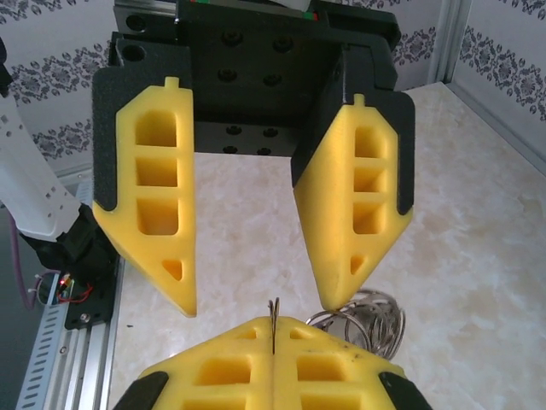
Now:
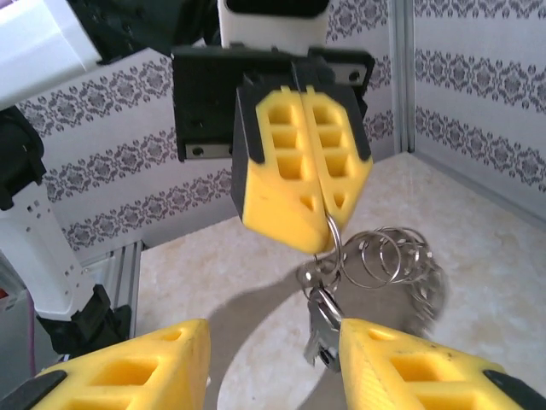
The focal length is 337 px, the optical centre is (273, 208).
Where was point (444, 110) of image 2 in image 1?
[501, 37]
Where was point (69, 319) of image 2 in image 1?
[54, 240]
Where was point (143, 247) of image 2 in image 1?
hidden
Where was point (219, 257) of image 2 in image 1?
[217, 180]
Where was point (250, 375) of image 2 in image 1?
[235, 311]
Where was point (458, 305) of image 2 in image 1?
[459, 271]
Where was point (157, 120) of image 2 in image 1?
hidden
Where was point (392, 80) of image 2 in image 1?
out of view
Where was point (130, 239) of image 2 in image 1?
hidden
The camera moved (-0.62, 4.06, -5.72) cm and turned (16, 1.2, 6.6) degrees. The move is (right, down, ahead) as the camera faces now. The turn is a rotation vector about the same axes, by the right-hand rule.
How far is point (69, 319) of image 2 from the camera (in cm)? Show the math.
In image 1: (54, 240)
Lens distortion: small
Corrected for the turn = (54, 240) rotated by (-16, -1.2, -6.6) degrees = (37, 370)
Disparity in y = 370 − 319 = 51 px
Pixels from centre = 370 − 208 = 162 px
Depth = (focal length × move down − pixels from centre × move ahead) / disparity = (337 × 4.06 − 162 × (-5.72)) / 51 = (1368.22 − (-926.64)) / 51 = 2294.86 / 51 = 45.0 cm
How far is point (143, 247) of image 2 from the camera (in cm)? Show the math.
In image 1: hidden, so can't triangulate
Depth by eye ≈ 82.7 cm
